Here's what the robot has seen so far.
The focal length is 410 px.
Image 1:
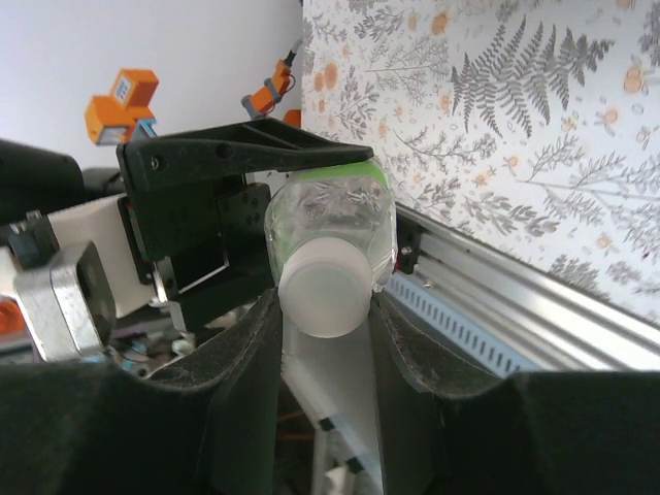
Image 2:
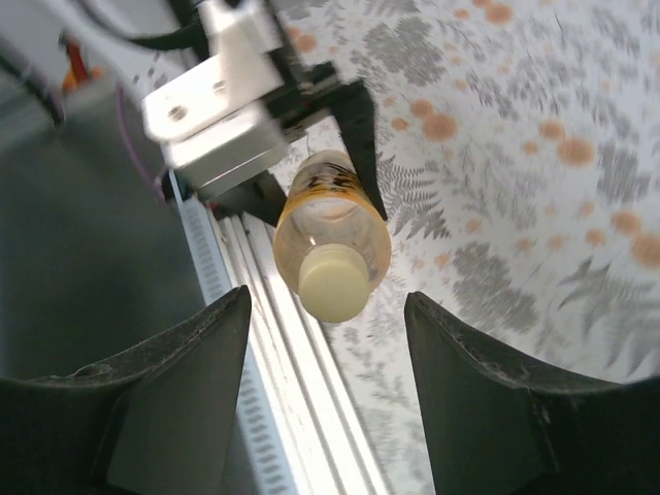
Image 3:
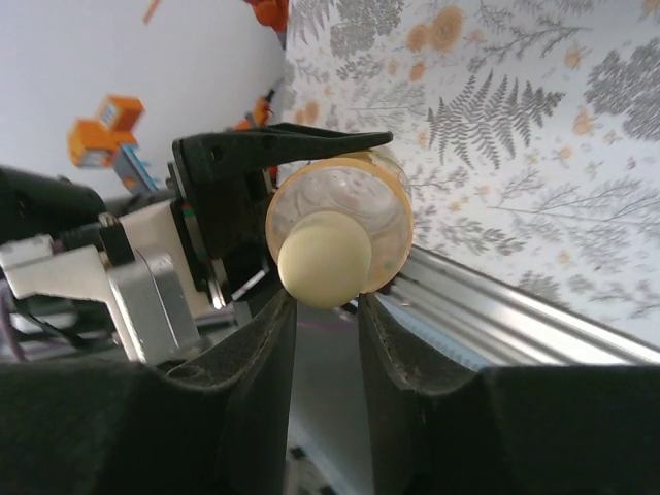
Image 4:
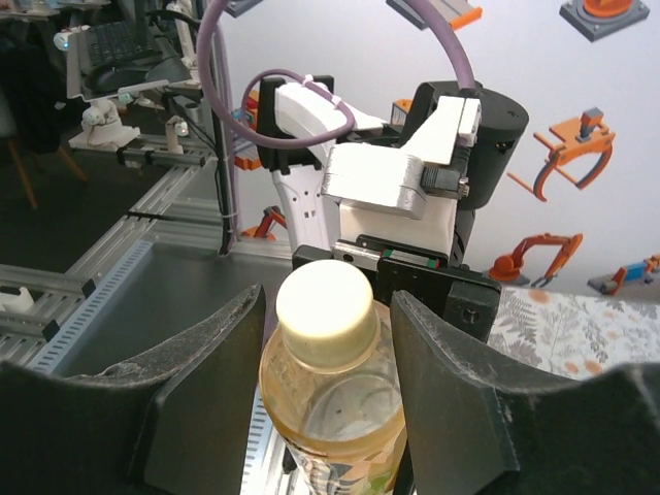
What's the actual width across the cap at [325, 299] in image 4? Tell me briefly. Around 3.1 centimeters, I'd say.
